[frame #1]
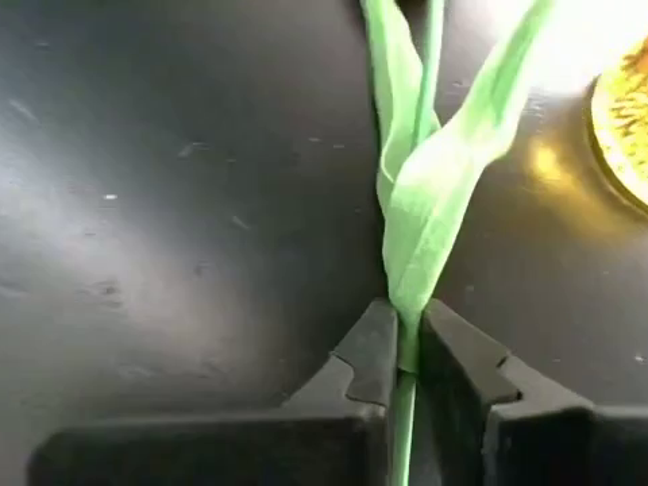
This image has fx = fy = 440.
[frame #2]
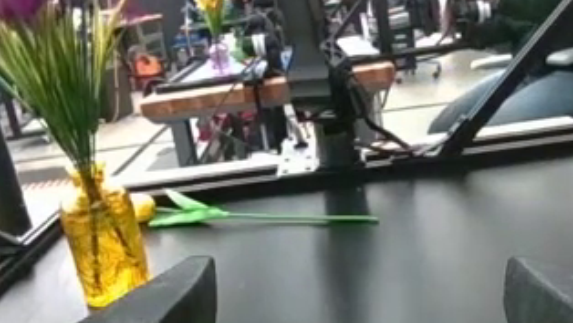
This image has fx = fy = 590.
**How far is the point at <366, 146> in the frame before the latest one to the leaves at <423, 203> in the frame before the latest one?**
Roughly 2.6 cm.

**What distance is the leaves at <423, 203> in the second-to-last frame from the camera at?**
Roughly 10.5 cm.

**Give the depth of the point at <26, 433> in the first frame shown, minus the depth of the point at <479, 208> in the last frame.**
-51.1 cm.

